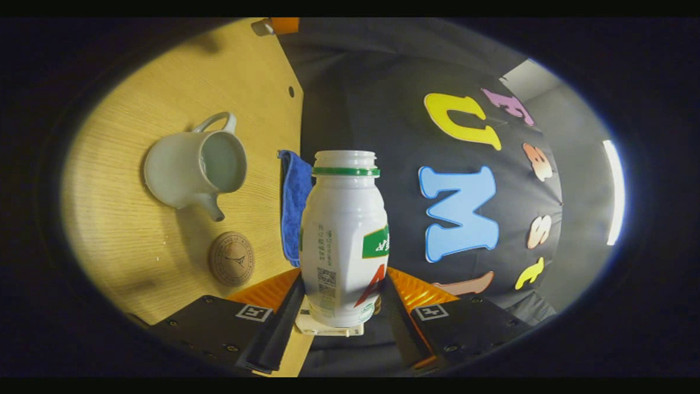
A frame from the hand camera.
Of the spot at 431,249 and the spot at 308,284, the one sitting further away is the spot at 431,249.
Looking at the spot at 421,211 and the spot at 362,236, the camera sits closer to the spot at 362,236.
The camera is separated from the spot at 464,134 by five hundred seventy-seven millimetres.
